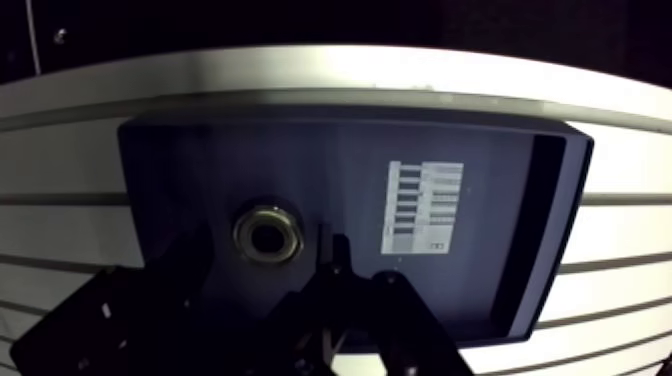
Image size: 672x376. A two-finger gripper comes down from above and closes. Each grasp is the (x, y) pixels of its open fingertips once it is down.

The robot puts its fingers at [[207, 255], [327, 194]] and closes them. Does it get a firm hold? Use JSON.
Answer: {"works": false, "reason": "slips"}

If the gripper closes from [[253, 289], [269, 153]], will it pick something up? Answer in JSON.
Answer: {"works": true}

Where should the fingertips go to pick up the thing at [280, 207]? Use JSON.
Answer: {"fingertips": [[260, 178], [272, 269]]}

